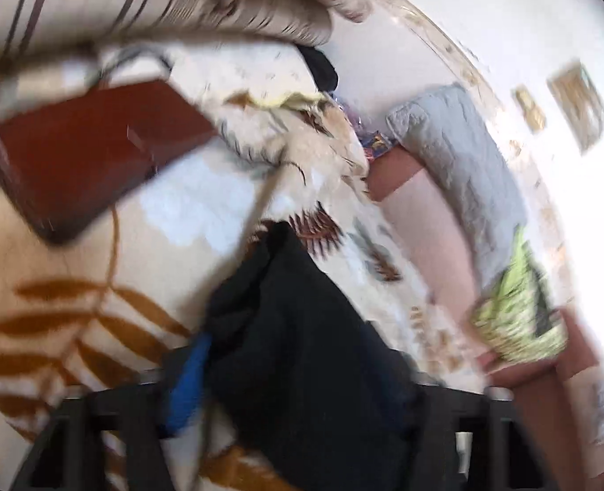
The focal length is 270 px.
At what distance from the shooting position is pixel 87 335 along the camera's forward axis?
79 millimetres

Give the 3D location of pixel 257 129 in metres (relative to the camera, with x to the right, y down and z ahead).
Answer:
(-0.048, -0.128, 0.278)

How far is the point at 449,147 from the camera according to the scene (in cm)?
58.7

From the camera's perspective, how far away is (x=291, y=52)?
369 mm

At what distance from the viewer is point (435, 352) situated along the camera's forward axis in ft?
1.459

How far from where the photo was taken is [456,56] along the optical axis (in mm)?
673

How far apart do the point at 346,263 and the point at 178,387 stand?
257 mm

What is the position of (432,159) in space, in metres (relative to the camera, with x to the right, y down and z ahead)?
(0.328, -0.219, 0.608)

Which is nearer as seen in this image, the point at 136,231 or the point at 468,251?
the point at 136,231

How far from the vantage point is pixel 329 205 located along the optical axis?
35.7 centimetres

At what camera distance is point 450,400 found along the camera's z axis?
0.205ft

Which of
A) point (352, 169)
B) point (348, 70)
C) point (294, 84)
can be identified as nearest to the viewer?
point (294, 84)

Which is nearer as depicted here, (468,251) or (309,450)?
(309,450)

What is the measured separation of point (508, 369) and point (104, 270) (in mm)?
1097

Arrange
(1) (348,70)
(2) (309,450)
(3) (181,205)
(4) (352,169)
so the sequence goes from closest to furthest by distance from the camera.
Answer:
1. (2) (309,450)
2. (3) (181,205)
3. (4) (352,169)
4. (1) (348,70)

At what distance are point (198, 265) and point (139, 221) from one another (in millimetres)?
40

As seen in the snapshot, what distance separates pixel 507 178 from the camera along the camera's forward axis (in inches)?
25.26

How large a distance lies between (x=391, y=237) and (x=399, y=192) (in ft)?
0.514

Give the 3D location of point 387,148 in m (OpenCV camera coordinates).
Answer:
(0.219, -0.246, 0.639)

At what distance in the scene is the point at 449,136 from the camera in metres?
0.587

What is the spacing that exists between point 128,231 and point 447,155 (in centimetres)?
69.1

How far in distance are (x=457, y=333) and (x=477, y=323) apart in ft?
0.237

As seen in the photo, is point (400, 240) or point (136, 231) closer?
point (136, 231)
